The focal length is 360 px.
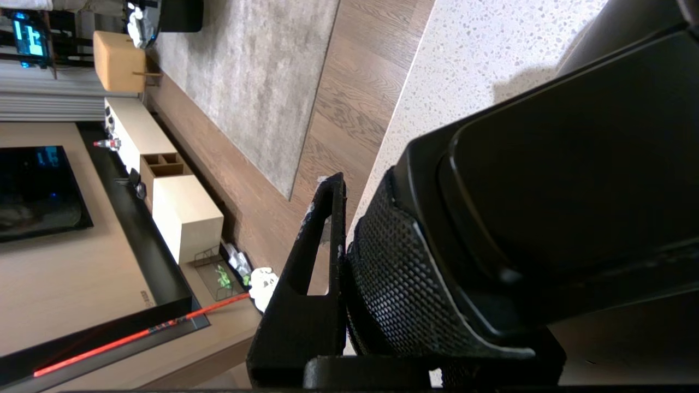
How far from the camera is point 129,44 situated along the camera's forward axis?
3372mm

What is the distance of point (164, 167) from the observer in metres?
3.123

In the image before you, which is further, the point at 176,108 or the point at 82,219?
the point at 176,108

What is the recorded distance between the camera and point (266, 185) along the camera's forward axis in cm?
232.4

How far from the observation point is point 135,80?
11.832 feet

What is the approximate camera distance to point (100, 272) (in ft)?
7.939

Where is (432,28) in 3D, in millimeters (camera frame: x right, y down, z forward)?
(81, -173, 354)

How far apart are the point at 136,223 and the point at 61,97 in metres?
1.994

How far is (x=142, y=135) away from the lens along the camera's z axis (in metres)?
3.469

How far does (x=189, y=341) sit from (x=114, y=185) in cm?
187.6

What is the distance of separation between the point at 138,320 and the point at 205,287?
1.617 feet

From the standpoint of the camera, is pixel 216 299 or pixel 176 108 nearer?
pixel 216 299

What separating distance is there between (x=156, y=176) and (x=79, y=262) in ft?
3.051

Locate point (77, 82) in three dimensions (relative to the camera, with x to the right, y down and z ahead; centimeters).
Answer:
(-295.2, -126.6, 376.2)

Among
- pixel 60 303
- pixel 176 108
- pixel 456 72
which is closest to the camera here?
pixel 456 72

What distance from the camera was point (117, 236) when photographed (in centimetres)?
274.3

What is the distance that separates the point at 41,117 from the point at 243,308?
3.229 metres

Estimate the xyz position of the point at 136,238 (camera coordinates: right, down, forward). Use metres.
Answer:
(-1.720, 0.309, 2.799)

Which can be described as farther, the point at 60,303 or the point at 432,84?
the point at 60,303

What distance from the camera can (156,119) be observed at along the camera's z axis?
12.669 feet

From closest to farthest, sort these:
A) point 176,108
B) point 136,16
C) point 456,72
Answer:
point 456,72
point 136,16
point 176,108

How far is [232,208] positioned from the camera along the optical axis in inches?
108.89

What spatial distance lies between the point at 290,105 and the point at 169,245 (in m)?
1.678
